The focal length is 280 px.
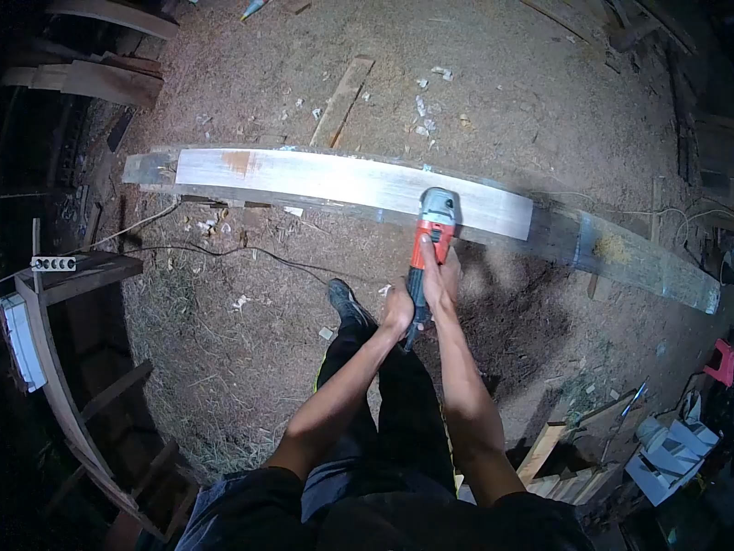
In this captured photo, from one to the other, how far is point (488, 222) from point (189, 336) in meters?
1.456

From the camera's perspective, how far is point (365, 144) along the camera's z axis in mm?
1008

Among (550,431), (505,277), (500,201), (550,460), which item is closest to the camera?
(500,201)

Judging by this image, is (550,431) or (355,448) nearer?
(355,448)

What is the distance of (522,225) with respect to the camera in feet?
1.738

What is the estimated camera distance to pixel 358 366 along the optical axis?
43.1 cm

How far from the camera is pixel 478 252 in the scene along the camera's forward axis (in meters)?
1.094

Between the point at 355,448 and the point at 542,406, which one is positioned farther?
the point at 542,406

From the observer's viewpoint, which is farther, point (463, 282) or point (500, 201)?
point (463, 282)

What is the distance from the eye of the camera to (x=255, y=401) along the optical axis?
1.303m

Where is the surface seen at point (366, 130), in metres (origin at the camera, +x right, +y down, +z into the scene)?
(-0.010, -0.557, 0.993)

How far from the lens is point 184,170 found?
1.980 feet

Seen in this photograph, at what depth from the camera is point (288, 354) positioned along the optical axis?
49.11 inches

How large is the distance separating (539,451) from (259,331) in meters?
1.338

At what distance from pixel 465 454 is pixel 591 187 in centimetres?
121.1

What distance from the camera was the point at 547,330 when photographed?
1.118m

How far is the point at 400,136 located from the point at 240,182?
0.658m

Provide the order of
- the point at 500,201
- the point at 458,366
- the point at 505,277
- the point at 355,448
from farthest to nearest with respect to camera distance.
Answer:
1. the point at 505,277
2. the point at 500,201
3. the point at 355,448
4. the point at 458,366

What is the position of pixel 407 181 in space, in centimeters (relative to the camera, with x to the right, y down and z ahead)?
(8.0, -18.9, 54.5)

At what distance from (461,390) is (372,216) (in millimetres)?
395

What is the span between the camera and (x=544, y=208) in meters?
0.543

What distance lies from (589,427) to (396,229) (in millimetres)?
1811

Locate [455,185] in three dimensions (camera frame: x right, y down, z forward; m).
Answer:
(0.177, -0.183, 0.534)
